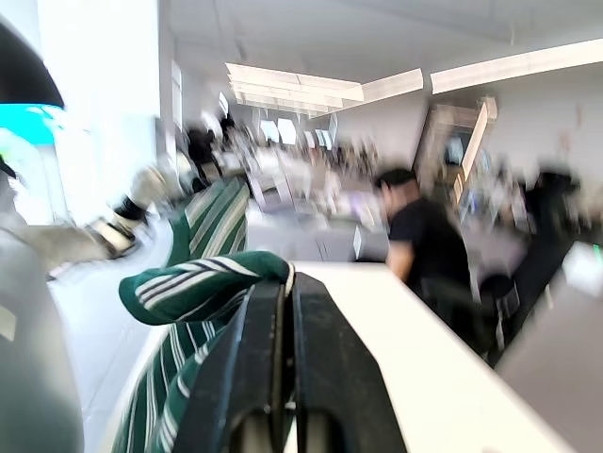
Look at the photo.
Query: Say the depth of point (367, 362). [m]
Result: ~0.062 metres.
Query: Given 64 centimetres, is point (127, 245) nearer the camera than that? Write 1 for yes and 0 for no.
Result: 1
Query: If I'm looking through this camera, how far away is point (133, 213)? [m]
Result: ~0.502 metres.
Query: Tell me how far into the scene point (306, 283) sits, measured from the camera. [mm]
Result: ~81 millimetres.
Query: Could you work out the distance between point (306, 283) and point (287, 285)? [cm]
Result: ~0.6 centimetres.
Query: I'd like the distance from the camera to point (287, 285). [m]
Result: ~0.085 metres.
